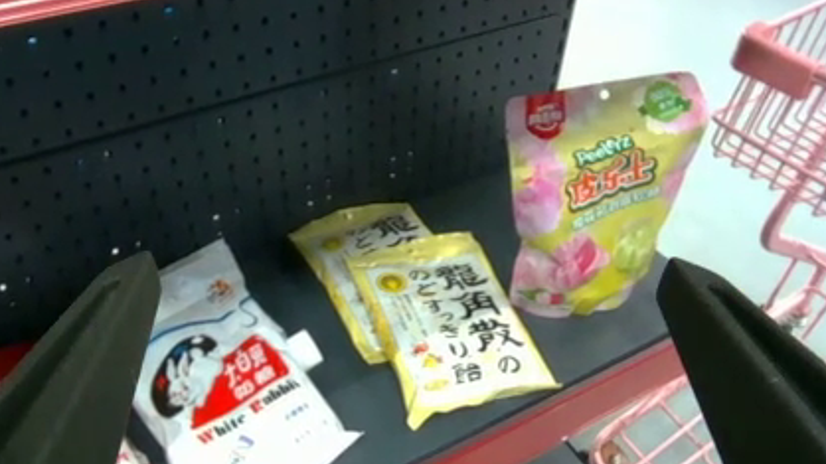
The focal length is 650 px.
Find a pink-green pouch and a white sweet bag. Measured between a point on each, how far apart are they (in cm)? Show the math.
Pink-green pouch: pixel (601, 190), depth ≈ 52.3 cm
White sweet bag: pixel (228, 405), depth ≈ 47.9 cm
Offset across the image ≈ 33.7 cm
Depth offset = 52.3 − 47.9 = 4.4 cm
Total distance = √(offset across the image² + depth offset²) = √(33.7² + 4.4²) = 34.0 cm
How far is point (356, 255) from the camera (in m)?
0.61
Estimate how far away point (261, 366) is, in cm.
49.7
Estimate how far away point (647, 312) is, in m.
0.59
